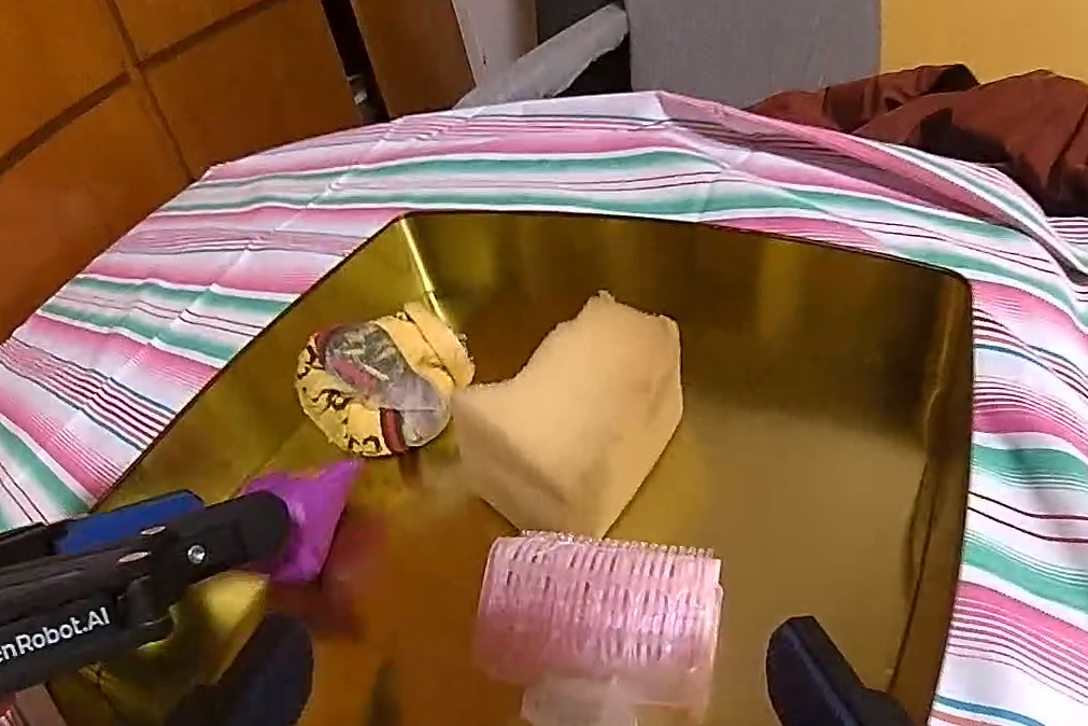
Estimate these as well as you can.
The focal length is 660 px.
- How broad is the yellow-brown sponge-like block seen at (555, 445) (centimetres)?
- Somewhere near 5.5 centimeters.
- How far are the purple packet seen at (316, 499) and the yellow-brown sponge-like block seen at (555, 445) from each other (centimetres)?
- The distance is about 8.6 centimeters.
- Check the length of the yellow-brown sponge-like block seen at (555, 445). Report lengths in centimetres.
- Around 8.2 centimeters long.
